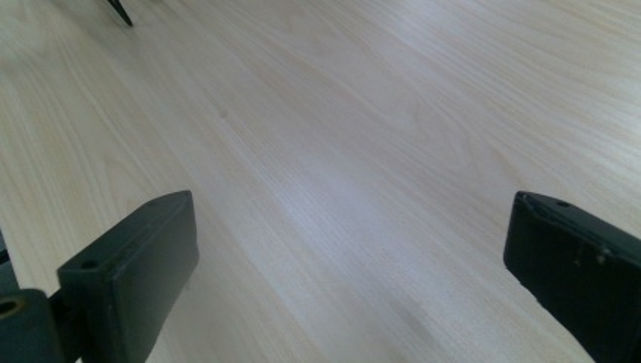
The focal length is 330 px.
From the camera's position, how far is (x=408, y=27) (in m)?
0.257

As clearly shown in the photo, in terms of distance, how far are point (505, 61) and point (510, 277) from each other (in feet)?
0.508

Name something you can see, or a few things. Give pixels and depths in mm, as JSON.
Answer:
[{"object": "wooden table", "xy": [339, 114], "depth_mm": 222}]

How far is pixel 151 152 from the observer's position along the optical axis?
8.60 inches

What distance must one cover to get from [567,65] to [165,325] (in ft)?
0.984

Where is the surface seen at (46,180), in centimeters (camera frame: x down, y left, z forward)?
(0.0, 17.9, 21.3)

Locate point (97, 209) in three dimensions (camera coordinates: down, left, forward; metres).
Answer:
(0.017, 0.137, 0.201)

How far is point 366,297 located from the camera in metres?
0.165

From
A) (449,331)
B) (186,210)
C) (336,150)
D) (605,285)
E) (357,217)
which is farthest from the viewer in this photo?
(336,150)

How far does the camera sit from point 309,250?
7.05 inches

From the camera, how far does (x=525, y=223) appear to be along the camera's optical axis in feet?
0.277

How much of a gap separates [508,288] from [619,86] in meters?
0.163

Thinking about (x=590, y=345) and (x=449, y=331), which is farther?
(x=449, y=331)

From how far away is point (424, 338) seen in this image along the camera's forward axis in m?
0.154

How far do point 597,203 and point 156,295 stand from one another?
217mm

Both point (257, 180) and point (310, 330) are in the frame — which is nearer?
point (310, 330)

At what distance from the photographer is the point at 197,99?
0.781 feet

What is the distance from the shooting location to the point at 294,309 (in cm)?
16.5
